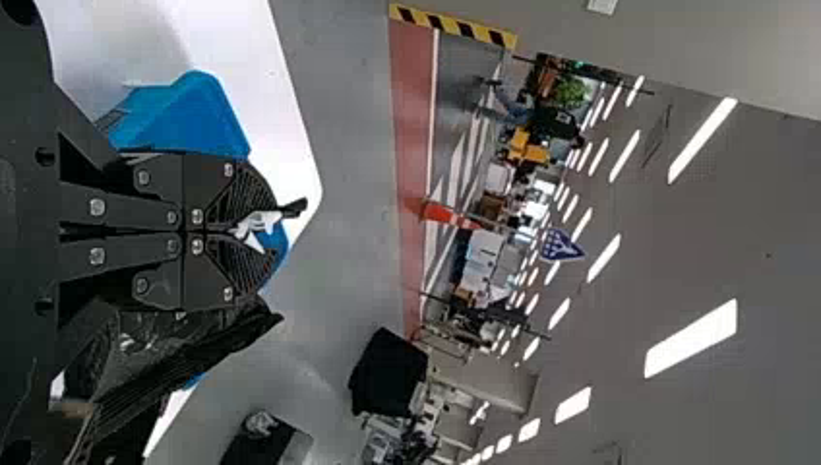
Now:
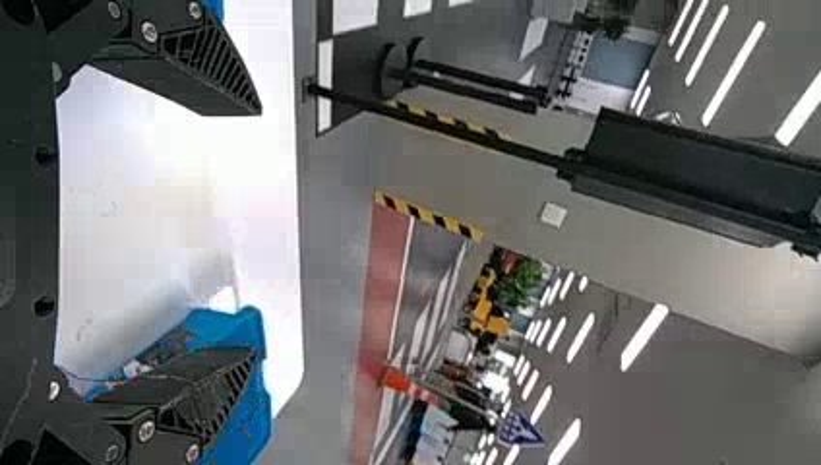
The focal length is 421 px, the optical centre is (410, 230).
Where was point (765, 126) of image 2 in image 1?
out of view
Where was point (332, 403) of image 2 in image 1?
[377, 239]
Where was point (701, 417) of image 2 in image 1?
[753, 218]
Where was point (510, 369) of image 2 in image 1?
[550, 196]
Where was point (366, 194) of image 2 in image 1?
[378, 8]
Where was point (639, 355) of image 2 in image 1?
[689, 165]
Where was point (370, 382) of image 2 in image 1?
[412, 216]
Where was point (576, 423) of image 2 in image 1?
[616, 238]
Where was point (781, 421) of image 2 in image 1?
out of view
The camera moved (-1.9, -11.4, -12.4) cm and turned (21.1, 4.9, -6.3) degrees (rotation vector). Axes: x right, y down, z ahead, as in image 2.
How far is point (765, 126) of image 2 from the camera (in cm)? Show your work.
Match in image 1: out of view, so can't triangulate
Depth ≈ 375.9 cm
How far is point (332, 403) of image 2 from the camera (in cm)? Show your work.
Match in image 1: (377, 239)
Lens distortion: small
With the camera's turn undone = (377, 239) rotated by (-21.1, -4.9, 6.3) degrees = (326, 397)
Parallax in x = 326 − 332 = -6 px, too small to triangulate
Depth ≈ 377.6 cm
